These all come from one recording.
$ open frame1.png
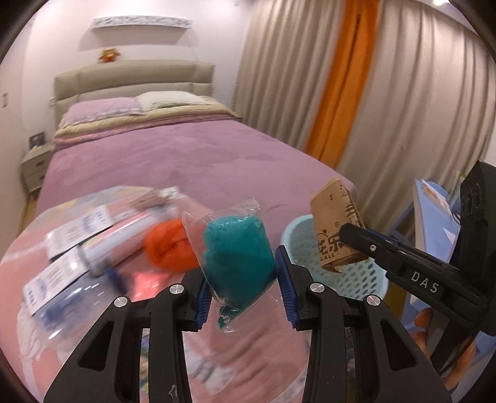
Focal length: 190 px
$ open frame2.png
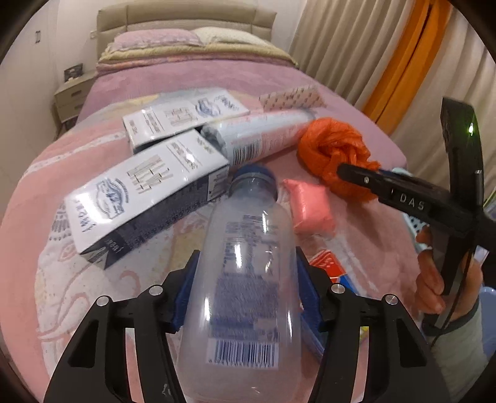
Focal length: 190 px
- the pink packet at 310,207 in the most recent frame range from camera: 16.7 cm.
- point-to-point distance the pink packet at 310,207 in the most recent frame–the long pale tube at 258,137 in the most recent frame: 8.1 cm.
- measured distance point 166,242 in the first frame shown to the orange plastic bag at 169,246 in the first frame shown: 0.7 cm.
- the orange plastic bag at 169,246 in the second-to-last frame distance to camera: 23.2 cm.
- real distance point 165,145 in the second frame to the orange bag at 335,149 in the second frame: 17.5 cm.
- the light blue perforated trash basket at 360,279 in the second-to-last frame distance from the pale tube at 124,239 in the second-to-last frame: 51.1 cm.
